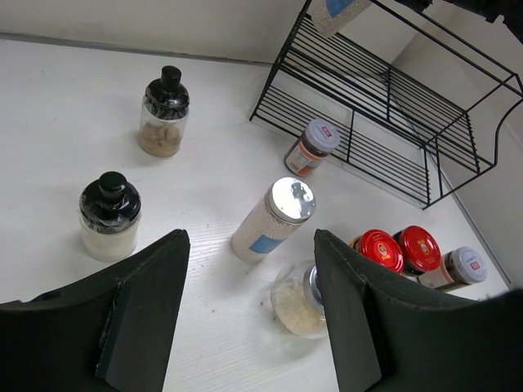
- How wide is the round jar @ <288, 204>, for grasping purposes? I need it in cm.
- approximately 5.4 centimeters
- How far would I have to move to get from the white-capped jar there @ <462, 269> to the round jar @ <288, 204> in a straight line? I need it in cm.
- approximately 34.8 centimeters
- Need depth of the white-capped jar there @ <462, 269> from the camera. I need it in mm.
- approximately 513 millimeters
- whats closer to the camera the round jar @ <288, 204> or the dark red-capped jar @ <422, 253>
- the round jar
